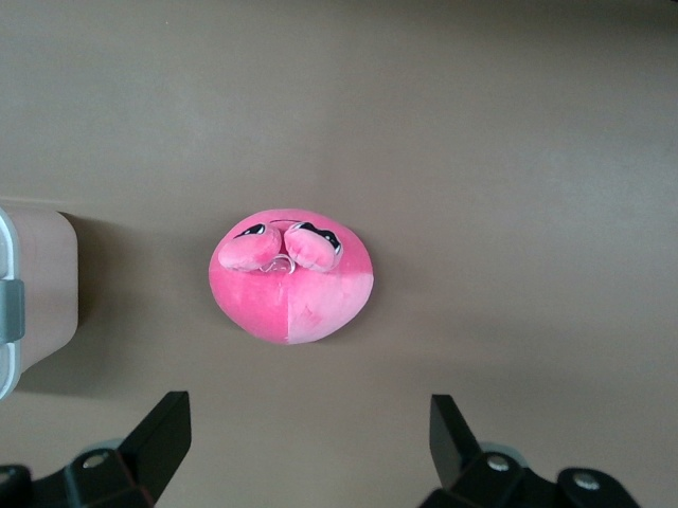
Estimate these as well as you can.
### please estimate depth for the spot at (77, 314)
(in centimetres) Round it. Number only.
56

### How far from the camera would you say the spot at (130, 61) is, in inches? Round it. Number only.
21

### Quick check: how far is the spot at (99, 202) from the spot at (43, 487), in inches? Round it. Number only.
21

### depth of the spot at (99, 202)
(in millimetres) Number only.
549

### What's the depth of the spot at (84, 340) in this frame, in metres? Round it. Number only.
0.57

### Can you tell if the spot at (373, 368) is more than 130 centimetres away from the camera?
no

